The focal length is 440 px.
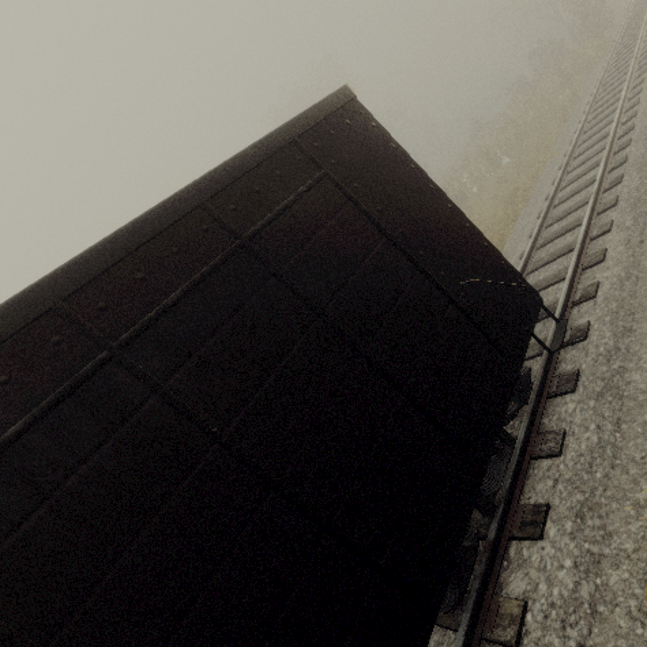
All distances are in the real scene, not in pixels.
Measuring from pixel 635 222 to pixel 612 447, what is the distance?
501 centimetres

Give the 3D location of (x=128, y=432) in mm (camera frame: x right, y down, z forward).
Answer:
(-1192, 670, 2840)

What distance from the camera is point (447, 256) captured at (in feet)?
16.1

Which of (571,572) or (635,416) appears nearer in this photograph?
(571,572)

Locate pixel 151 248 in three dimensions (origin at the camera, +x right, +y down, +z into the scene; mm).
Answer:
(-1244, -556, 3330)

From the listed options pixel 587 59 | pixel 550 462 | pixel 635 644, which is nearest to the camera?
pixel 635 644

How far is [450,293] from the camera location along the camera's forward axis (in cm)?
470

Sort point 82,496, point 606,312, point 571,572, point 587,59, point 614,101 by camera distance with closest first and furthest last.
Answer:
point 82,496 < point 571,572 < point 606,312 < point 614,101 < point 587,59

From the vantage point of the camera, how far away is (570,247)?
8619 mm

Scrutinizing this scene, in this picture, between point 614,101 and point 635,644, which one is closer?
point 635,644

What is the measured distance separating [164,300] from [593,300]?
6.51 meters

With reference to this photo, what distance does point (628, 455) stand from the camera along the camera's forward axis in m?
4.41

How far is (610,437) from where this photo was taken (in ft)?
15.4

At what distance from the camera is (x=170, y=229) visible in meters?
3.45

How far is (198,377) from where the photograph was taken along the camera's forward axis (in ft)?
10.3

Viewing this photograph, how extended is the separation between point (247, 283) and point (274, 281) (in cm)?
24

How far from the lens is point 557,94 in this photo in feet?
92.7

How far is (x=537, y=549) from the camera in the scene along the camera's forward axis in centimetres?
434

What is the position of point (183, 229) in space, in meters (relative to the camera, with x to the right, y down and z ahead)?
(-1.07, -0.74, 3.50)

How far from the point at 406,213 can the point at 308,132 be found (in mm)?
1348

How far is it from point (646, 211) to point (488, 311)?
5.30 meters

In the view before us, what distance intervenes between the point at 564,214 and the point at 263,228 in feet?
30.2

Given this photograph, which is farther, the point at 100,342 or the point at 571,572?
the point at 571,572
